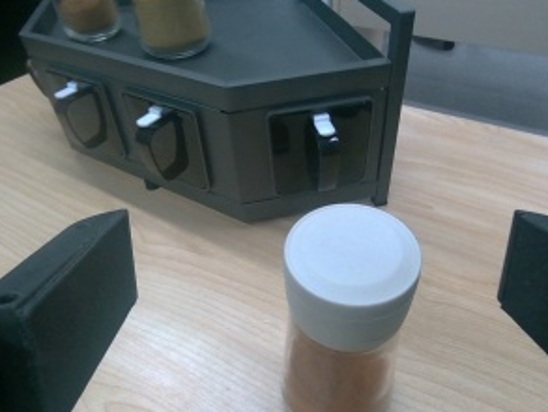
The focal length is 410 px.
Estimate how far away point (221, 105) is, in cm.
28.2
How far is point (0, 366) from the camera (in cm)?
6.0
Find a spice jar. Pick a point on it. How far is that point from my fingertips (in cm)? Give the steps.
Where the fingertips would meet: at (311, 223), depth ≈ 11.2 cm
Spice jar: at (350, 251), depth ≈ 16.3 cm
Forward = object depth − fingertip depth = 16.3 − 11.2 = 5.1 cm
Right of the fingertips ≈ 2.0 cm
Down from the fingertips ≈ 1.4 cm
Distance = √(forward² + right² + down²) = √(5.1² + 2.0² + 1.4²) = 5.7 cm
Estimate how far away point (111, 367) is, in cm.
26.8
